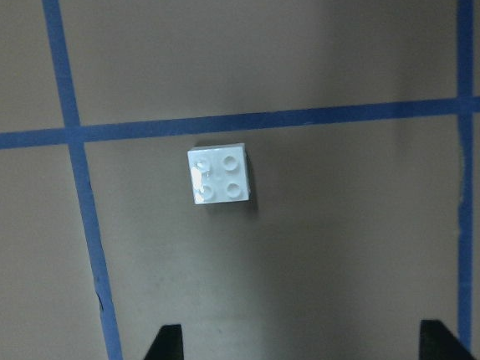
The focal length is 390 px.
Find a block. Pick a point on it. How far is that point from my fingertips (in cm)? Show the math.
Where the fingertips would meet: pixel (298, 330), depth ~ 16.0 cm
Block: pixel (218, 167), depth ~ 23.6 cm
Ahead = object depth - fingertip depth = 23.6 - 16.0 = 7.6 cm
Right of the fingertips ~ -4.3 cm
Down from the fingertips ~ -7.2 cm
Total distance = sqrt(ahead**2 + right**2 + down**2) = sqrt(7.6**2 + (-4.3)**2 + (-7.2)**2) = 11.3 cm
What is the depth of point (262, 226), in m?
0.25
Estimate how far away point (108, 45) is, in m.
0.23
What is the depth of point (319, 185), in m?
0.24
